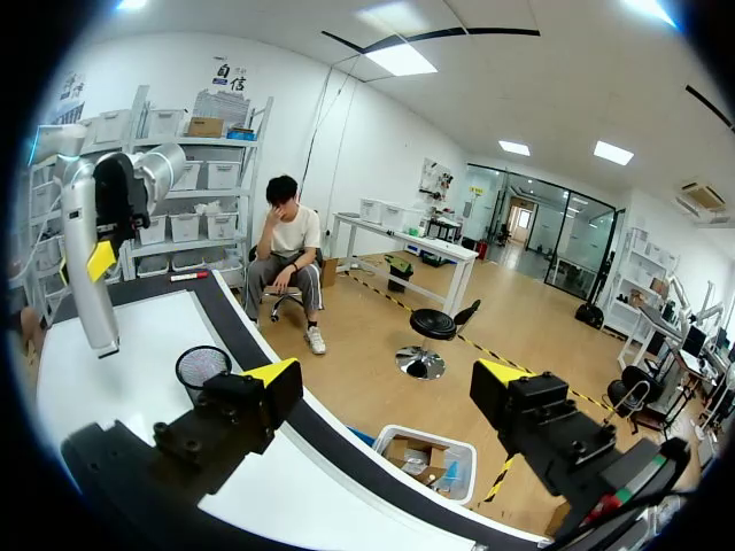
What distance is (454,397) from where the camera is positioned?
1408 millimetres

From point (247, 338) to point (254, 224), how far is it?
2.389m

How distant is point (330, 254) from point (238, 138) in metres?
2.027

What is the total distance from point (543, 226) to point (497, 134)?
2.655m

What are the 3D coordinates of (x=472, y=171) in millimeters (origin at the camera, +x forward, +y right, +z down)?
(5733, 2436, -2807)

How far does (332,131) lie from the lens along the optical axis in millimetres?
2723

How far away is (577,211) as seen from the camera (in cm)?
437.8

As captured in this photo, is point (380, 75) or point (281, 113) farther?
point (380, 75)

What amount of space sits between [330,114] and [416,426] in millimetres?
3384

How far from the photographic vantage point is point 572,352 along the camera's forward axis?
206.3 cm

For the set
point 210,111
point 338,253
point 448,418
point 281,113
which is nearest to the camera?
point 448,418

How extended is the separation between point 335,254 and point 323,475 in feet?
10.818

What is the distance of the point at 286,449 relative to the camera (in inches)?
10.03

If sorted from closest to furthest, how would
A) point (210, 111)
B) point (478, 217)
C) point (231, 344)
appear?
point (231, 344), point (210, 111), point (478, 217)

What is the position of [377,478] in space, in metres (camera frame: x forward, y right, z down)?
(0.247, -0.006, 0.278)

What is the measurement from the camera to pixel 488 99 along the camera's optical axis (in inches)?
99.43

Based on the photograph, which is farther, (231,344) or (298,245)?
(298,245)

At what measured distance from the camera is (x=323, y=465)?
0.246m

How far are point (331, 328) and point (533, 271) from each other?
535.5cm

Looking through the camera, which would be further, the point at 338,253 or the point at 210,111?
the point at 338,253

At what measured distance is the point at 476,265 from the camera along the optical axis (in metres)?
4.926

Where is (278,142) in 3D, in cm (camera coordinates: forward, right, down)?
(227.1, -117.1, -151.8)

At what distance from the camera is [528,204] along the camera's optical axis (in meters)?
5.164
